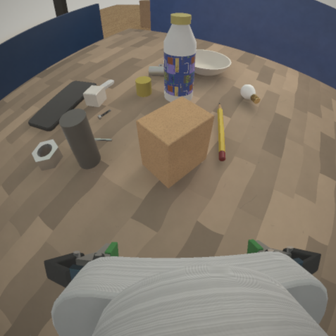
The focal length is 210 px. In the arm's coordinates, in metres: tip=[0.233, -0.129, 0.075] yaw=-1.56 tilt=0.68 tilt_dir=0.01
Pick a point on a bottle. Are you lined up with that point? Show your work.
Bottle: at (179, 58)
Spot straight below the gripper: (180, 266)
Offset right in the image ≈ 0.003 m
Offset up in the image ≈ 0.264 m
Image right, in the arm's axes = (cos(yaw), sin(yaw)) = (cos(-1.56), sin(-1.56)) = (0.011, -1.000)
Image up, in the arm's axes = (-sin(yaw), cos(yaw)) = (1.000, 0.011)
Move = offset right × image right + offset up × image up = 0.003 × (0.011, -1.000) + 0.264 × (1.000, 0.011) = (0.264, 0.000) m
Target = tip + move = (0.233, -0.129) + (0.264, 0.000) = (0.497, -0.129) m
Length of the move = √(0.264² + 0.000²) = 0.264 m
Lined up (within 0.02 m)? 0.264 ≥ 0.02, so no
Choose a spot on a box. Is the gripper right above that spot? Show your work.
Box: at (174, 139)
Spot straight below the gripper: (180, 266)
Offset right in the image ≈ -0.007 m
Offset up in the image ≈ 0.100 m
Image right, in the arm's axes = (cos(yaw), sin(yaw)) = (cos(-1.56), sin(-1.56)) = (0.011, -1.000)
Image up, in the arm's axes = (-sin(yaw), cos(yaw)) = (1.000, 0.011)
Move = offset right × image right + offset up × image up = -0.007 × (0.011, -1.000) + 0.100 × (1.000, 0.011) = (0.100, 0.008) m
Target = tip + move = (0.233, -0.129) + (0.100, 0.008) = (0.333, -0.121) m
Length of the move = √(0.100² + 0.008²) = 0.100 m
Lined up (within 0.02 m)? 0.100 ≥ 0.02, so no
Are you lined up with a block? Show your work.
Block: at (95, 96)
Spot straight below the gripper: (180, 266)
Offset right in the image ≈ -0.137 m
Offset up in the image ≈ 0.257 m
Image right, in the arm's axes = (cos(yaw), sin(yaw)) = (cos(-1.56), sin(-1.56)) = (0.011, -1.000)
Image up, in the arm's axes = (-sin(yaw), cos(yaw)) = (1.000, 0.011)
Move = offset right × image right + offset up × image up = -0.137 × (0.011, -1.000) + 0.257 × (1.000, 0.011) = (0.255, 0.140) m
Target = tip + move = (0.233, -0.129) + (0.255, 0.140) = (0.488, 0.011) m
Length of the move = √(0.255² + 0.140²) = 0.291 m
Lined up (within 0.02 m)? 0.291 ≥ 0.02, so no
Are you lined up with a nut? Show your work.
Nut: at (49, 159)
Spot straight below the gripper: (180, 266)
Offset right in the image ≈ -0.173 m
Offset up in the image ≈ 0.123 m
Image right, in the arm's axes = (cos(yaw), sin(yaw)) = (cos(-1.56), sin(-1.56)) = (0.011, -1.000)
Image up, in the arm's axes = (-sin(yaw), cos(yaw)) = (1.000, 0.011)
Move = offset right × image right + offset up × image up = -0.173 × (0.011, -1.000) + 0.123 × (1.000, 0.011) = (0.121, 0.174) m
Target = tip + move = (0.233, -0.129) + (0.121, 0.174) = (0.354, 0.045) m
Length of the move = √(0.121² + 0.174²) = 0.212 m
Lined up (within 0.02 m)? 0.212 ≥ 0.02, so no
